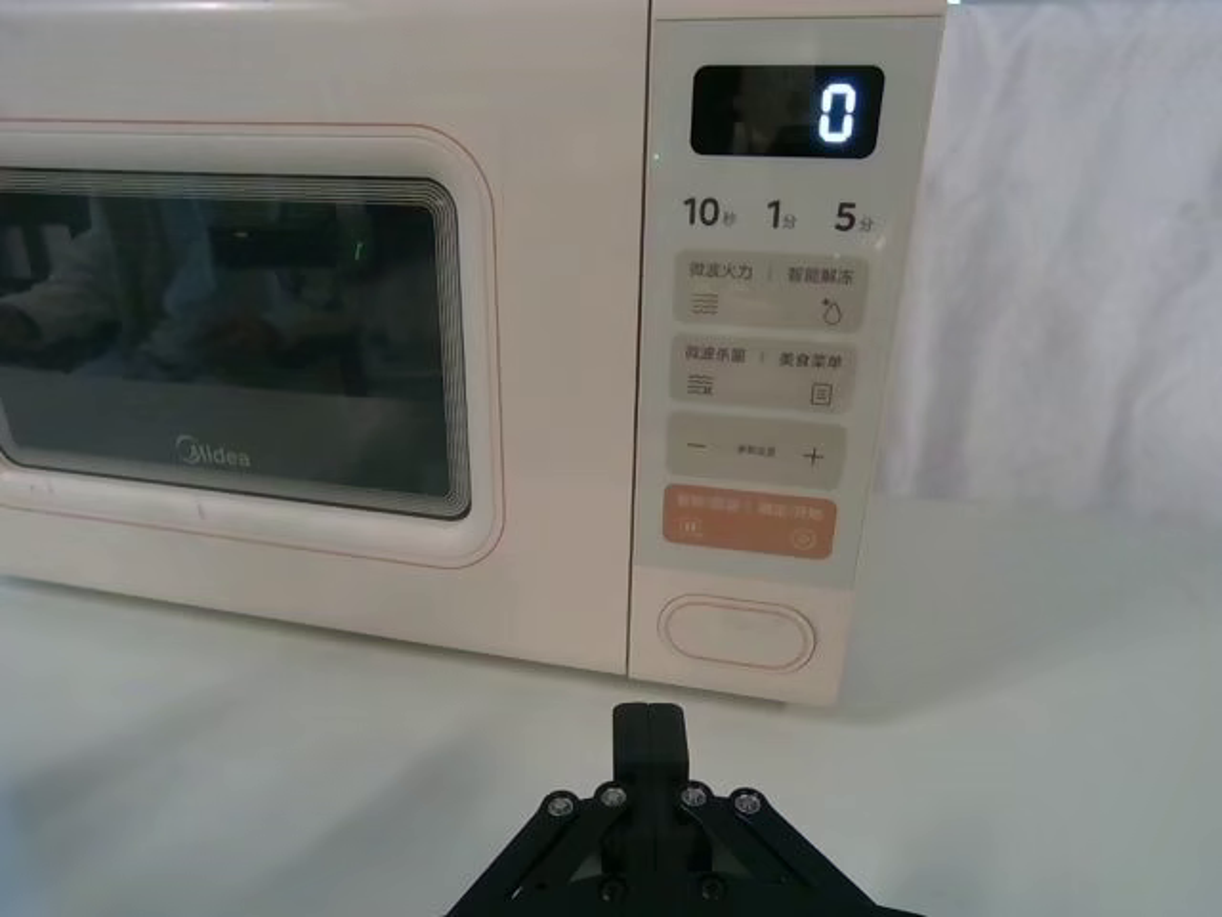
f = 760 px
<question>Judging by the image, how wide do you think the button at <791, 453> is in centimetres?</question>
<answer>2.2 cm.</answer>
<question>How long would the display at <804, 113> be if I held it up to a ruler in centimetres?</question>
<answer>5.1 cm.</answer>
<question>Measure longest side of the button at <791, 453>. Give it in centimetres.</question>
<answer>5.7 cm.</answer>
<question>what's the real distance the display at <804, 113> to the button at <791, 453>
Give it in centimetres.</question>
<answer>10.2 cm.</answer>
